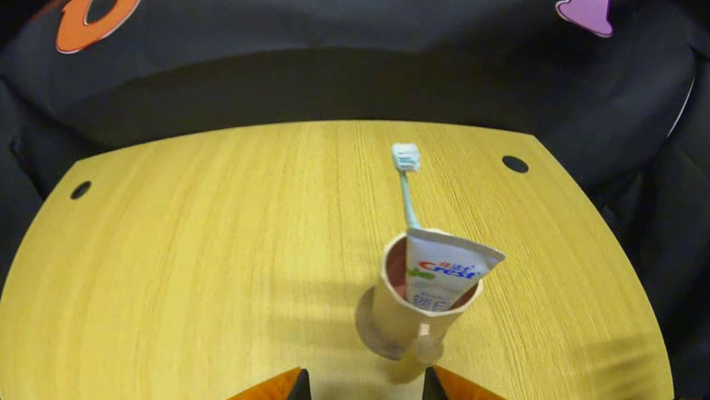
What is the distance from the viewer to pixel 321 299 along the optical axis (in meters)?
0.266

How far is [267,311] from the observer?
0.253 m

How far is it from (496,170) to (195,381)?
1.689 feet

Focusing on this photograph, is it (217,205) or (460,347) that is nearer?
(460,347)

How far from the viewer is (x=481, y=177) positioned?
0.422 m

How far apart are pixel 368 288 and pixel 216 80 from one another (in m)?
0.399

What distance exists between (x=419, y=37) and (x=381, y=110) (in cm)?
15.5

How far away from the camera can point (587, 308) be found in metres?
0.265

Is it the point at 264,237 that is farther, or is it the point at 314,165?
the point at 314,165

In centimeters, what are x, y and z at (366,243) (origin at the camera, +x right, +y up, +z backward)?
(1.3, -5.4, -31.8)

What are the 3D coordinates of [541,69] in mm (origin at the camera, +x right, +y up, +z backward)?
(311, 283, -396)

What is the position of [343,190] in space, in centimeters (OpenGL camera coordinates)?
(-1.5, 1.4, -37.5)

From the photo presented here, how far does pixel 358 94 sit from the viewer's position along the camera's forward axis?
44.0 centimetres

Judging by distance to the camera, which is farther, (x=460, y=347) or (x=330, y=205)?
(x=330, y=205)

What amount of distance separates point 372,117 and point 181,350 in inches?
18.00

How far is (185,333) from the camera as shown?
0.751ft

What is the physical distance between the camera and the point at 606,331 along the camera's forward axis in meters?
0.240

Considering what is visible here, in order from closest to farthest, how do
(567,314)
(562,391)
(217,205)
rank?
1. (562,391)
2. (567,314)
3. (217,205)

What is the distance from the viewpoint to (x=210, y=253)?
0.299 meters

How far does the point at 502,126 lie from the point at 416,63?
224 millimetres

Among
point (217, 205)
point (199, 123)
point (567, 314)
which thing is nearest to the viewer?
point (567, 314)

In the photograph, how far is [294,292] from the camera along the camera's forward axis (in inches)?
10.59

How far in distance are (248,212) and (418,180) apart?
0.755 feet
